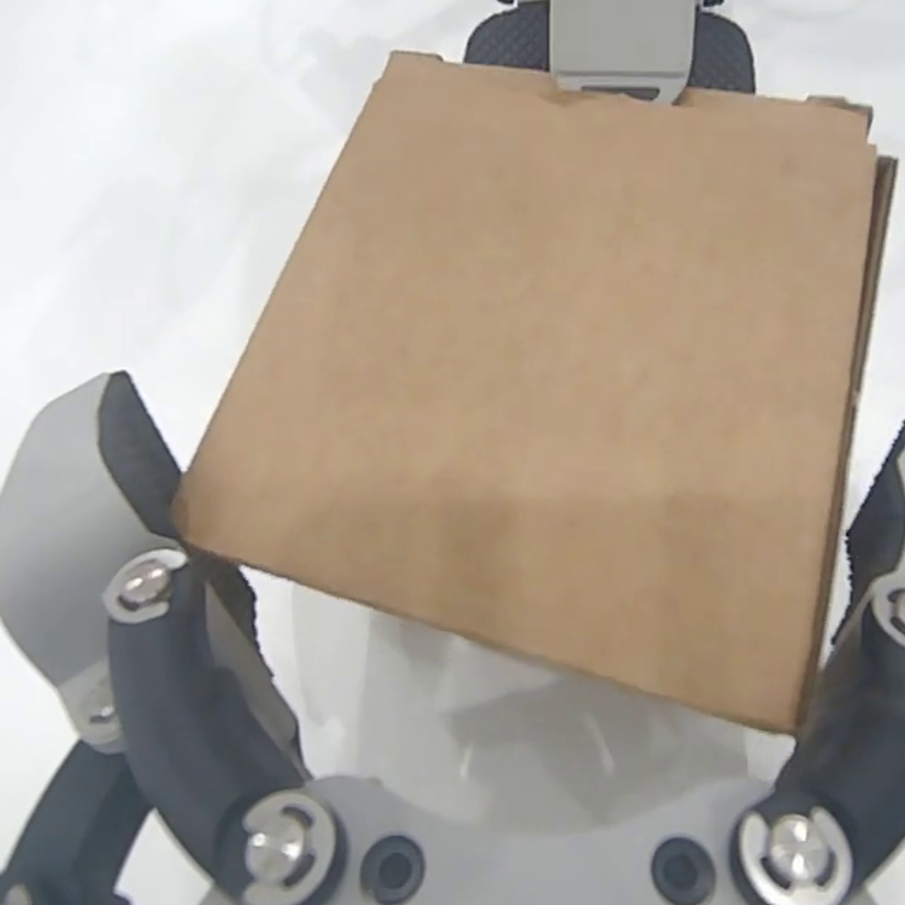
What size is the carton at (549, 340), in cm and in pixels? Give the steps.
True span ≈ 8.6 cm
Opposite edges: (288, 261), (847, 430)
Span in the image = √((847 - 288)² + (430 - 261)²) = 584 px
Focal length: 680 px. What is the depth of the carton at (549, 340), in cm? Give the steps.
Depth = focal length · true span / span in the image = 680 · 8.6 / 584 = 10.0 cm
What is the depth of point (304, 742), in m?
0.15
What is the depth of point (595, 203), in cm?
10.8
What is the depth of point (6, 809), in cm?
14.4
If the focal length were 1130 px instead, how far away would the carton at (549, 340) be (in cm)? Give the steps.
Depth = focal length · true span / span in the image = 1130 · 8.6 / 584 = 16.6 cm
